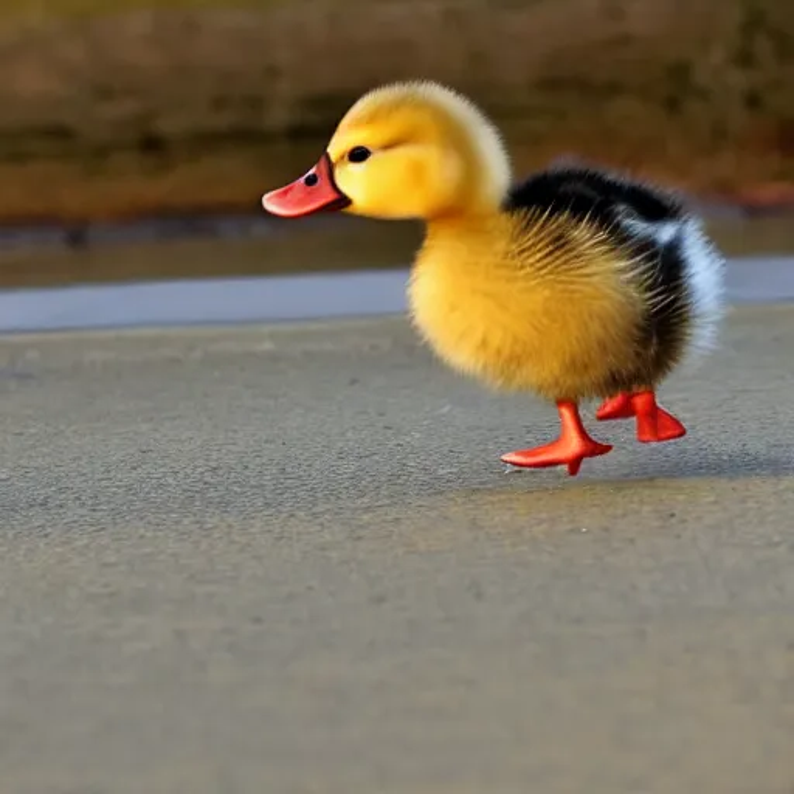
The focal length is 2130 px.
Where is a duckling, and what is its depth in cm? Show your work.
Location: (526, 261)
Edges: (340, 124), (684, 428)
Apparent size = √((684 − 340)² + (428 − 124)²) = 459 px
Real size ≈ 12.3 cm
Depth = focal length × real size ÷ apparent size = 2130 × 12.3 ÷ 459 = 57.1 cm
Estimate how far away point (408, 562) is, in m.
0.53
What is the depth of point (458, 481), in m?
0.60
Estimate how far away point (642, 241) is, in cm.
57.3
